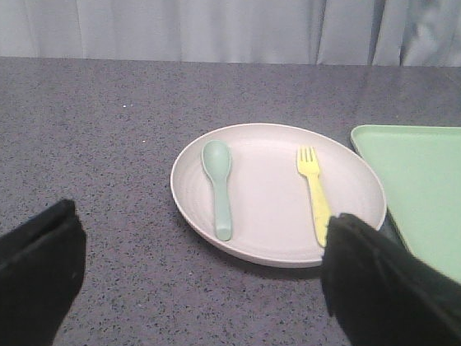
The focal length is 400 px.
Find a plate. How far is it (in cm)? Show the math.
Location: (274, 236)
Endpoints: (170, 177), (384, 213)
Span in the image = sqrt((384 - 170)**2 + (213 - 177)**2) = 217 px
Physical span ~ 21.7 cm
Distance from the camera = focal length * physical span / span in the image = 400 * 21.7 / 217 = 40.0 cm
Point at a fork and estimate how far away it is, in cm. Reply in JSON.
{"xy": [307, 160], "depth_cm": 49.6}
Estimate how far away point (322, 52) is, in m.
0.763
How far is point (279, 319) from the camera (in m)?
0.330
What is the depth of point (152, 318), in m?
0.327
